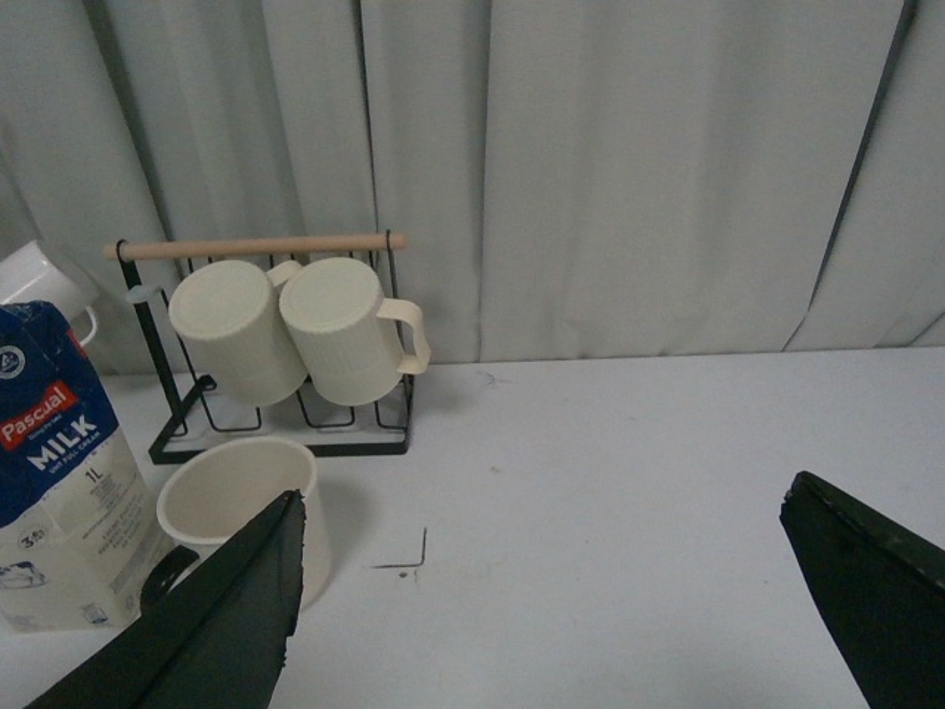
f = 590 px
The side offset from the fingertips to the milk carton @ (83, 539) works out to 22.5 cm to the left.
From the fingertips, the distance to the cup @ (340, 316) comes to 32.3 cm.
Relative to the gripper, the small white mug @ (225, 310) is on the left.
To be level with the milk carton @ (83, 539), the gripper must still advance 15.4 cm.
